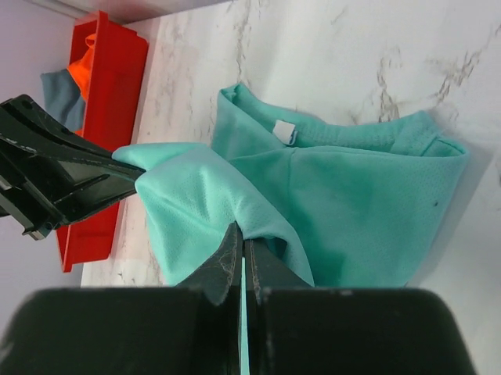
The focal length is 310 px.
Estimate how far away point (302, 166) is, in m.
0.19
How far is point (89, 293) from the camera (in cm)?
3.4
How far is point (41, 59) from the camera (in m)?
0.63
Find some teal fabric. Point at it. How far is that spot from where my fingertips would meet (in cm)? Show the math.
Where the fingertips would meet: at (245, 231), depth ≈ 14.9 cm
Teal fabric: at (352, 199), depth ≈ 17.0 cm
Ahead = object depth - fingertip depth = 17.0 - 14.9 = 2.1 cm
Right of the fingertips ≈ 6.0 cm
Down from the fingertips ≈ -1.4 cm
Total distance = √(ahead² + right² + down²) = √(2.1² + 6.0² + (-1.4)²) = 6.5 cm
